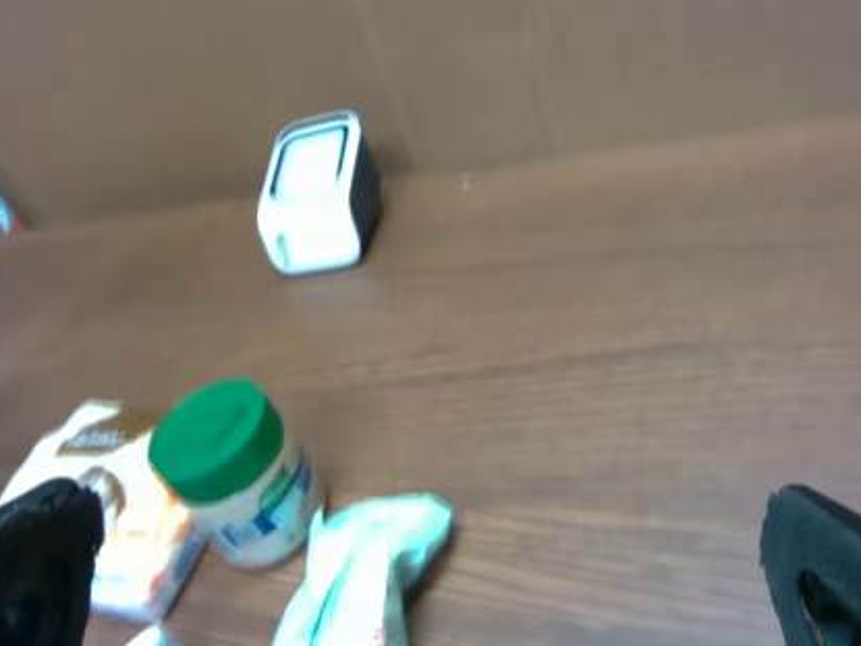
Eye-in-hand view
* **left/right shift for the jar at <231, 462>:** Left 103 millimetres
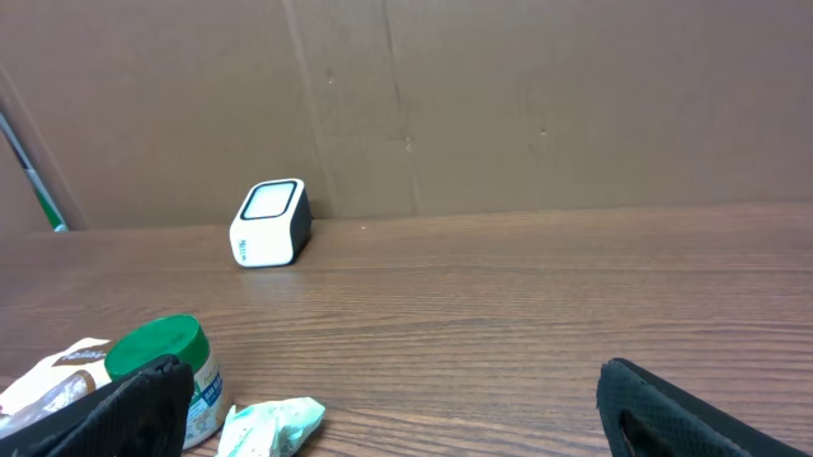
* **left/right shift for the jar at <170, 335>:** Left 178 millimetres
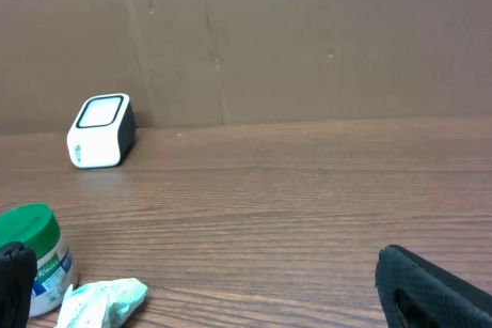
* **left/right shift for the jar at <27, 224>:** Left 169 millimetres
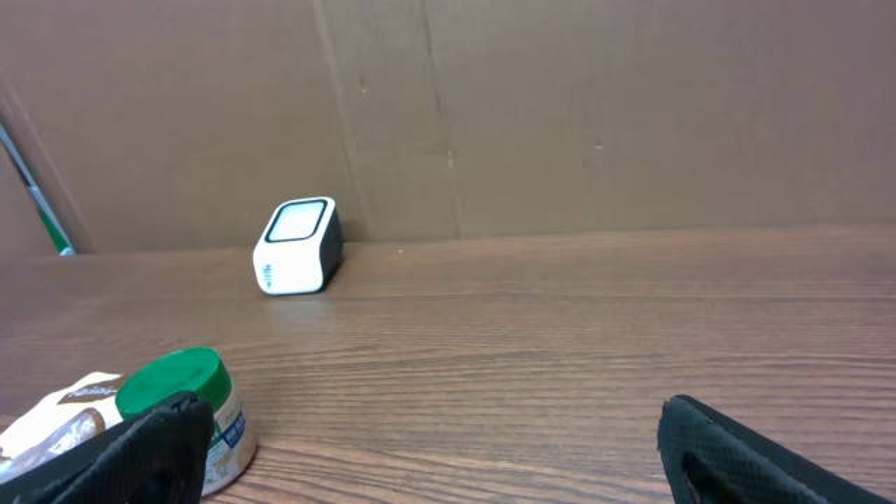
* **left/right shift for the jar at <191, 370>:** Left 176 millimetres
